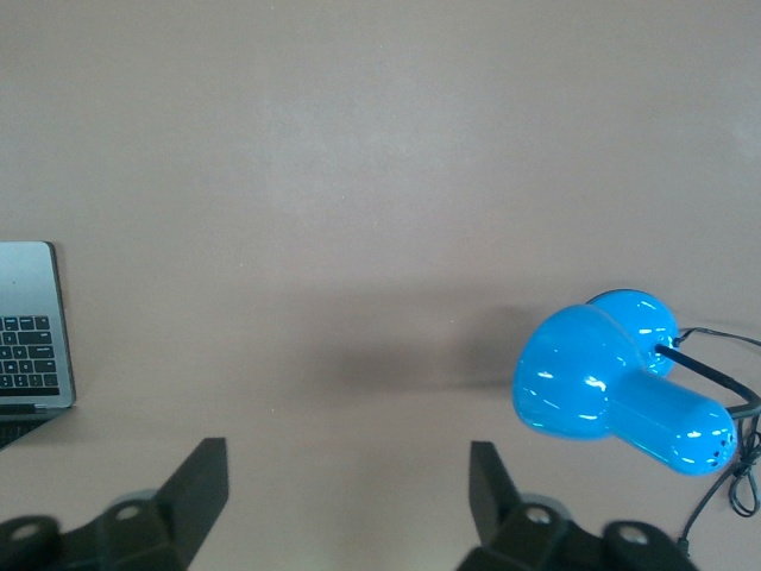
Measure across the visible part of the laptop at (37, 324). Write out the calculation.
Real size ≈ 23.5 cm
Edges: (37, 242), (37, 426)
Size in the image = 426 - 242 = 184 px
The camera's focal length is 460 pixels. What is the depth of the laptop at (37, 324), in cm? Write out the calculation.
Depth = focal length * real size / size in the image = 460 * 23.5 / 184 = 58.8 cm
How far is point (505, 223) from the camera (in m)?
0.56
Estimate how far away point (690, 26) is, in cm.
51.8
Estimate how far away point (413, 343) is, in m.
0.58
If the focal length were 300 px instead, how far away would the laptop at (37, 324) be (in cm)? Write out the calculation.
Depth = focal length * real size / size in the image = 300 * 23.5 / 184 = 38.3 cm
